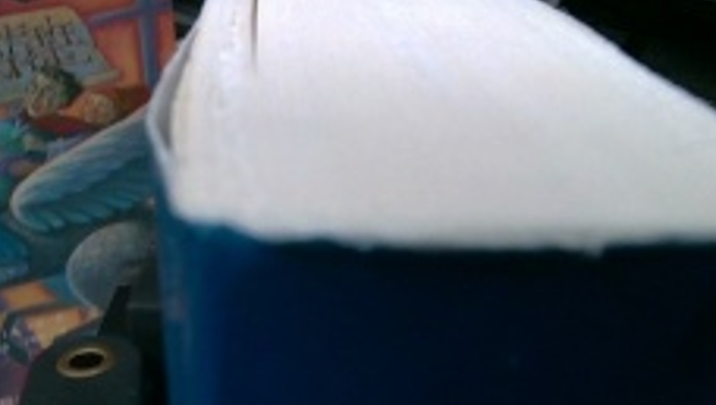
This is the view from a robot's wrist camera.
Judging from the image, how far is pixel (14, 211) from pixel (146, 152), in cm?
6 cm.
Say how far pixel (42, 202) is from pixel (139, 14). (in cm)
9 cm.
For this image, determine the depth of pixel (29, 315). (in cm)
28 cm.
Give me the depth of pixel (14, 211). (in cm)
26 cm.
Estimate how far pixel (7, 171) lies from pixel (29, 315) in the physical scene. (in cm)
7 cm.
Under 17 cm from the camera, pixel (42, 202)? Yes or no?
No.
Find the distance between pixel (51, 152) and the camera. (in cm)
26 cm.
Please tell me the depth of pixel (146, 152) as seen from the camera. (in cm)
28 cm.
